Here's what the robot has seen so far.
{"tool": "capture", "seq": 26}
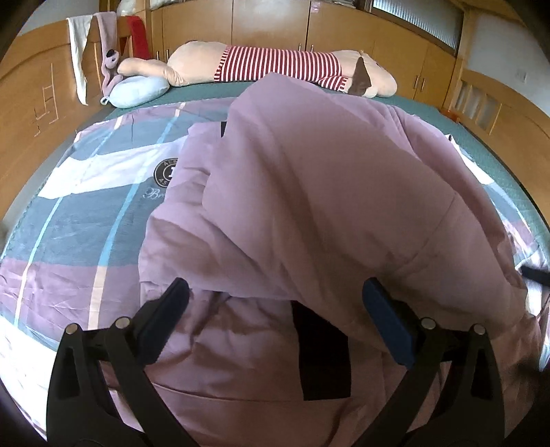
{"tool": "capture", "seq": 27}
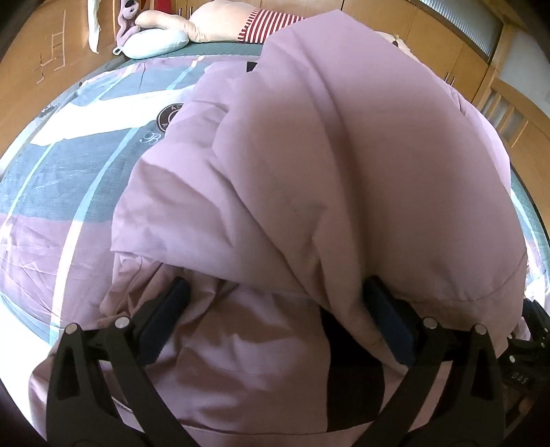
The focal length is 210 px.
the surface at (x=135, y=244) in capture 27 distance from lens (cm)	9.4
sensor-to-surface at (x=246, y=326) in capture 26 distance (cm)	14.1
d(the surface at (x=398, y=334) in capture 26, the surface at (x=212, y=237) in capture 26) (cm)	13.3
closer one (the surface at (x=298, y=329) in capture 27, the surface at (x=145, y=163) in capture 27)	surface at (x=298, y=329) in capture 27
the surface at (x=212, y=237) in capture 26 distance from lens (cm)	15.1
